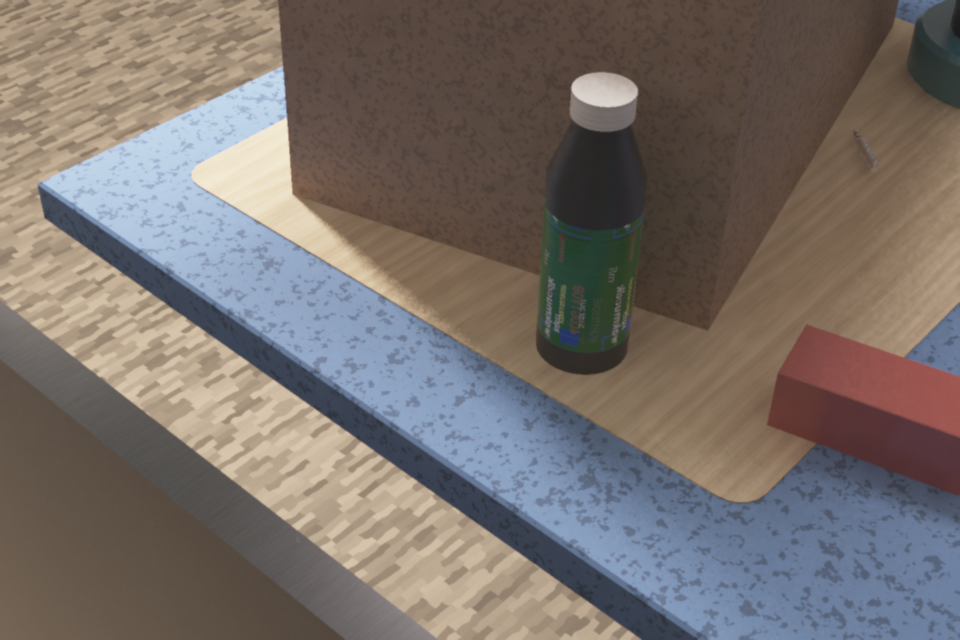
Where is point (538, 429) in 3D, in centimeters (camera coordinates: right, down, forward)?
(2.9, 5.4, 71.1)

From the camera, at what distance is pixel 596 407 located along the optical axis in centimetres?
72.2

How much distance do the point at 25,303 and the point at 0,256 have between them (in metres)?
0.128

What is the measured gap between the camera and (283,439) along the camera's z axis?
6.308 ft

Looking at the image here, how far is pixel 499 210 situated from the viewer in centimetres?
78.8

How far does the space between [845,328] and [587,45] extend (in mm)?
211

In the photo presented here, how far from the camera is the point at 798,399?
0.695m

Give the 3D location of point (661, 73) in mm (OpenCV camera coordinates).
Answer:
(86, -117, 691)

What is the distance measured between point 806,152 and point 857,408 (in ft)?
0.783

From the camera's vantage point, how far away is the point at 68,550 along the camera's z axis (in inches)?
23.65

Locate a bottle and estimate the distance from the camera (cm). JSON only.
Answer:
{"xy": [592, 230], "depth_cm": 68.1}

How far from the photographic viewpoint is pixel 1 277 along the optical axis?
2.171 m

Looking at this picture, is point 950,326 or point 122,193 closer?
point 950,326

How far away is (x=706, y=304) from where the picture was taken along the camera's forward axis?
0.759 m

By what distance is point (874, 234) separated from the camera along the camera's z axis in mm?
839

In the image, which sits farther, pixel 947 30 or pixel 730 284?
pixel 947 30

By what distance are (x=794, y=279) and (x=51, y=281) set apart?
62.48 inches

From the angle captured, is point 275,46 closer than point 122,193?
No
